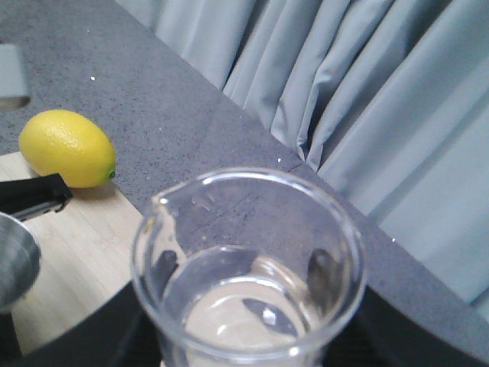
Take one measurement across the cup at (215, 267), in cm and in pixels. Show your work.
Real size ≈ 5.5 cm
Endpoints: (131, 267), (364, 267)
Apparent size = 364 − 131 = 233 px
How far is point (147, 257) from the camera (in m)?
0.092
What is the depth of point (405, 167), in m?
0.564
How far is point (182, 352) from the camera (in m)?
0.071
